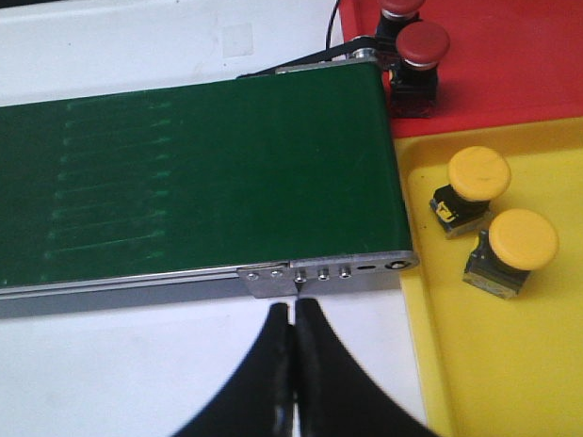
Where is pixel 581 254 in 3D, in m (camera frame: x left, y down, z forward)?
(-0.209, 0.026, 0.338)

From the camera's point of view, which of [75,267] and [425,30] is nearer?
[75,267]

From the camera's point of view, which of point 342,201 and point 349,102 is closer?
point 342,201

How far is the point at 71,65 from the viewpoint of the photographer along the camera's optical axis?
46.6cm

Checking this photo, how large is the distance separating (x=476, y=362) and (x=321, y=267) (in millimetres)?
128

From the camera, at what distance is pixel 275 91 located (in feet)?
1.12

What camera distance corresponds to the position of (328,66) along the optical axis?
0.34 metres

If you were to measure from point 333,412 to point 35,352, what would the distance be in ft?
1.17

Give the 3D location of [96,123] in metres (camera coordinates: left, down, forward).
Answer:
(0.145, -0.070, 0.345)

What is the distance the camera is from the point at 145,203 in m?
0.32

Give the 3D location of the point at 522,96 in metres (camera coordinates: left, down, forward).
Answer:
(-0.195, -0.103, 0.395)

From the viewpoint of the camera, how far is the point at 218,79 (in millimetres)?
441

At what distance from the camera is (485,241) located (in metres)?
0.30

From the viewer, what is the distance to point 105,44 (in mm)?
472

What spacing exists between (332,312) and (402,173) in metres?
0.12

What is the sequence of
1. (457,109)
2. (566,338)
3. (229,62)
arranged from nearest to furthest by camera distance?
1. (566,338)
2. (457,109)
3. (229,62)

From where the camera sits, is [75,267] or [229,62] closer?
[75,267]

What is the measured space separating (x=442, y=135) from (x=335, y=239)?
133 millimetres

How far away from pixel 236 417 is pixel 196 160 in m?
0.27

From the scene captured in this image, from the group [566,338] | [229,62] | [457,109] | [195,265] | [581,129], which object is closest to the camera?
[195,265]

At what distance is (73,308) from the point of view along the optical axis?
36.6cm

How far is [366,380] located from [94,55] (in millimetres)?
484

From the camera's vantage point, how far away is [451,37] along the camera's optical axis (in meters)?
0.43
